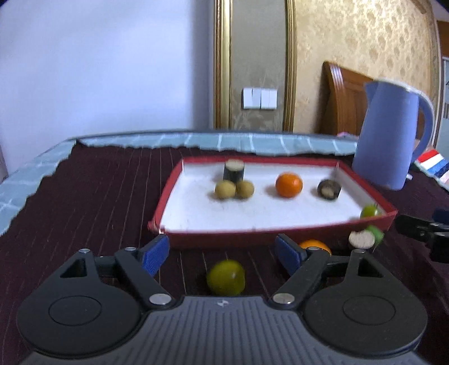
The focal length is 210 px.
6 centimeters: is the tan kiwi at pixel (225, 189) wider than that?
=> no
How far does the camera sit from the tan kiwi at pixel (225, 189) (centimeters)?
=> about 30.5 centimeters
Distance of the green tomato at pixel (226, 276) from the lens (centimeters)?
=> about 16.6 centimeters
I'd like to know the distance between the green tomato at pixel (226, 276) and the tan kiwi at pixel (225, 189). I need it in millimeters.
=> about 156 millimeters
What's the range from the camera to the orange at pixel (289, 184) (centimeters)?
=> about 30.6 centimeters
